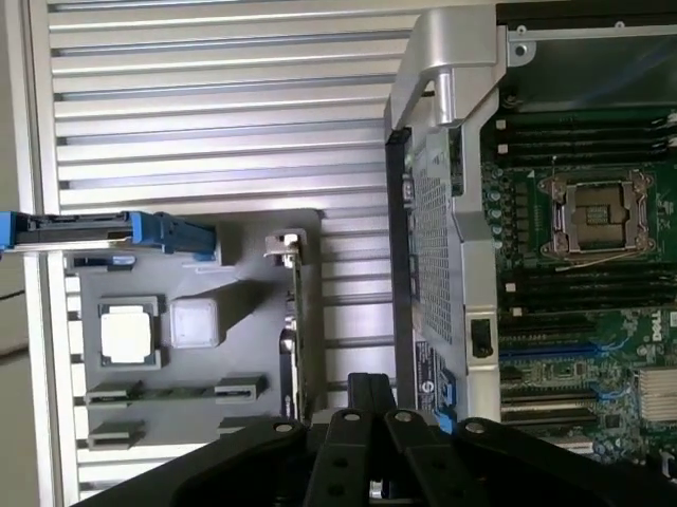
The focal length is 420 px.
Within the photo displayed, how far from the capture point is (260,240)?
37.3cm

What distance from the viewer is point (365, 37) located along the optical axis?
37.5 centimetres

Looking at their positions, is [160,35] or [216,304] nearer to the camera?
[216,304]

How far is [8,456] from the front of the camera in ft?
3.746

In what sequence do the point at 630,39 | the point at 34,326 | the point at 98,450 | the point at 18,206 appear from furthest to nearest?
the point at 18,206 → the point at 34,326 → the point at 98,450 → the point at 630,39

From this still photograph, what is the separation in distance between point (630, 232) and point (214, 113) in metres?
0.381

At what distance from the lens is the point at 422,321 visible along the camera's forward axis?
31.6 centimetres

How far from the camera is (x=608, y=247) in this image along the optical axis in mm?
358

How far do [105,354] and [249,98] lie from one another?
259 mm

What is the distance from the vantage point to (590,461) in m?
0.091

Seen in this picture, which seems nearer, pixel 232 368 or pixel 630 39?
pixel 630 39

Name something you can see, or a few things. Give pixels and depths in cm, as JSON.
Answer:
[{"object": "case wall", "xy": [434, 211], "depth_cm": 26.6}, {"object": "processor chip", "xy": [127, 336], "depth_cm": 35.8}, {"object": "gpu", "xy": [296, 338], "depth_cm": 30.1}]

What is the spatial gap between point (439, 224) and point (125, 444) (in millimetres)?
317

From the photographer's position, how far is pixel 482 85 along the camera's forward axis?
210 mm

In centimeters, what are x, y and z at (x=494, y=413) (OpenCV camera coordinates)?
(7.9, 7.9, 21.1)

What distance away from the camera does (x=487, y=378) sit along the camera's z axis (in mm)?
210

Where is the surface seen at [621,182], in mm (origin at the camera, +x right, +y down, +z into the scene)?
(241, -65, 354)

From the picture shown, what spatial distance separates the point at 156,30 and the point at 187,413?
0.349 metres
